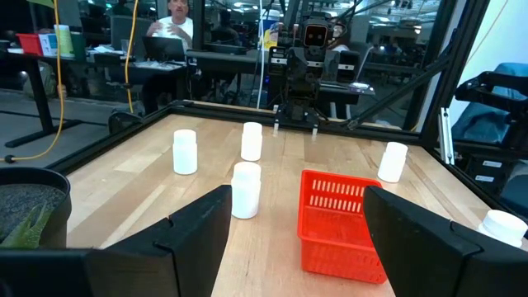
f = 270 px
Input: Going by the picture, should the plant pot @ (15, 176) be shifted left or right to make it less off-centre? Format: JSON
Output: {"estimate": "right"}
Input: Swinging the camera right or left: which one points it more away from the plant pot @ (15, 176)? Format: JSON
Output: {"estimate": "right"}
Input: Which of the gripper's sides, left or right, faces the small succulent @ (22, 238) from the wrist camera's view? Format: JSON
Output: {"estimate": "left"}
